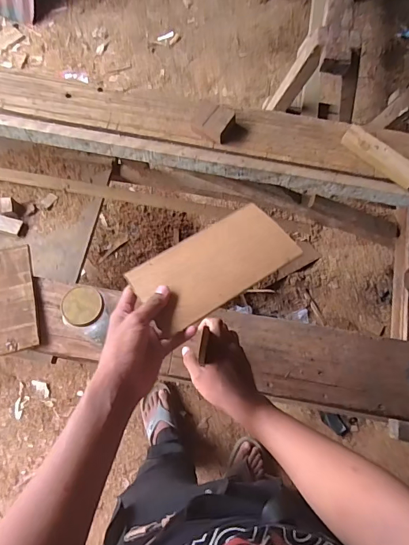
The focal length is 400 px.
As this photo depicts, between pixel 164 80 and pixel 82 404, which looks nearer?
pixel 82 404

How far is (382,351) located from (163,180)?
75.6 cm

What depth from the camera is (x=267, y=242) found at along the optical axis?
533 millimetres

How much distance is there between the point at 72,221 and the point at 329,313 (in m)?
0.933

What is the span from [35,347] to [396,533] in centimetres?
62.0

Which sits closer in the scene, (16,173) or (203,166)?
(203,166)

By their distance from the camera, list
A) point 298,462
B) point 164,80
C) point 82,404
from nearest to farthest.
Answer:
1. point 82,404
2. point 298,462
3. point 164,80

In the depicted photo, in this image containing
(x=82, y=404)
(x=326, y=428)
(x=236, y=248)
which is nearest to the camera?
(x=82, y=404)

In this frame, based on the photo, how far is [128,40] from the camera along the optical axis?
172.9 centimetres

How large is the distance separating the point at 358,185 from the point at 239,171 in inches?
10.09

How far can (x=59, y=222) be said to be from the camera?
109.9 centimetres

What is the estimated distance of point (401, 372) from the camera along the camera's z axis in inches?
27.60

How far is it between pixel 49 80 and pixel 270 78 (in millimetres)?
1050

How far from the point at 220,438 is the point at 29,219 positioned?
922 millimetres

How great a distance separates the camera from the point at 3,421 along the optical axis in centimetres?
133.4

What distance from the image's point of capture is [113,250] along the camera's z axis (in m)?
1.511

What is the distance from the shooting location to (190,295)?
50.5 cm

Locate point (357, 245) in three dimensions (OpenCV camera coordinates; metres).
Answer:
(0.577, -0.103, 1.496)

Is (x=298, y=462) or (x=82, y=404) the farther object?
(x=298, y=462)

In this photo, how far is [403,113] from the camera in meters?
1.294

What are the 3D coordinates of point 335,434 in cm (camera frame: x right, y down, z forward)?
(43.5, 53.7, 131.7)

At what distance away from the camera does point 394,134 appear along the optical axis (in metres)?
0.882

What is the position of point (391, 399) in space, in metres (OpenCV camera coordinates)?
(0.328, 0.223, 0.696)
